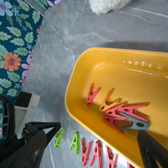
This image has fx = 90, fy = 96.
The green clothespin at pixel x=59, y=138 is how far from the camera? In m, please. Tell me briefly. Roughly 0.28 m.
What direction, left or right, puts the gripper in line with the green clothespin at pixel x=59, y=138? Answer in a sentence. For the green clothespin at pixel x=59, y=138, it's left.
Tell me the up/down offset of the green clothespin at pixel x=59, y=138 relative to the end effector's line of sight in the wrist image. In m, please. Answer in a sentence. It's 0.17 m down.
